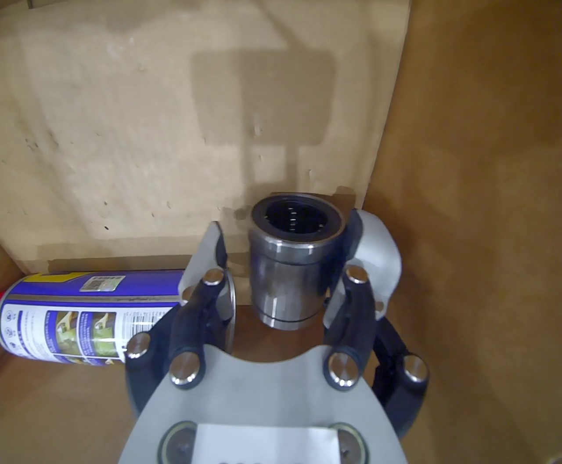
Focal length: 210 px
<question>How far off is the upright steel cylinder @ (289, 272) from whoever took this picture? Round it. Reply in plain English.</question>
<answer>In this image, the depth of the upright steel cylinder @ (289, 272) is roughly 0.10 metres.</answer>
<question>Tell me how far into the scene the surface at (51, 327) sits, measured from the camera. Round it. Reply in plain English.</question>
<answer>The surface at (51, 327) is at a depth of 0.12 metres.</answer>
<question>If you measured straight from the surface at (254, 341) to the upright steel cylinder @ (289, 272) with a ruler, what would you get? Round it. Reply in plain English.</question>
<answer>A straight line from the surface at (254, 341) to the upright steel cylinder @ (289, 272) would be 0.10 metres long.</answer>
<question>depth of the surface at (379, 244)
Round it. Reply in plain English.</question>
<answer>From where the picture was taken, the surface at (379, 244) is about 0.09 metres away.</answer>
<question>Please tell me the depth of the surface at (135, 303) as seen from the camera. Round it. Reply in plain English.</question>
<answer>The camera is separated from the surface at (135, 303) by 0.13 metres.</answer>
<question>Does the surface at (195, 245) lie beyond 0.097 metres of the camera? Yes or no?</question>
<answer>yes</answer>
